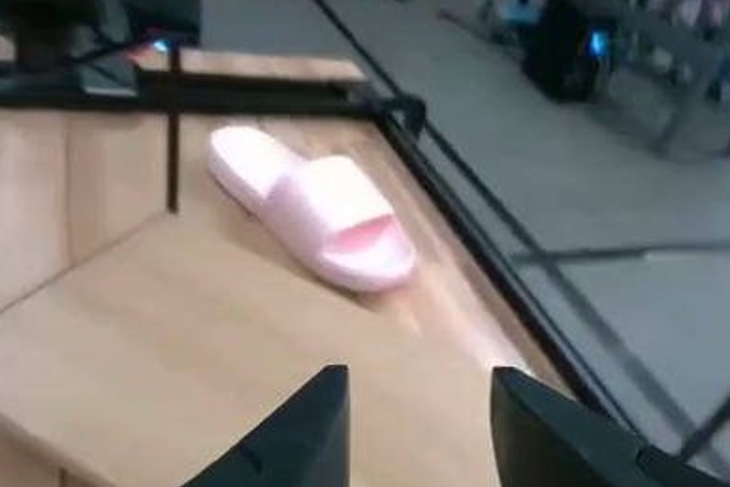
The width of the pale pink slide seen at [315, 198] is 10 cm.
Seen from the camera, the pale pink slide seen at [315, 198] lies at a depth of 52 cm.
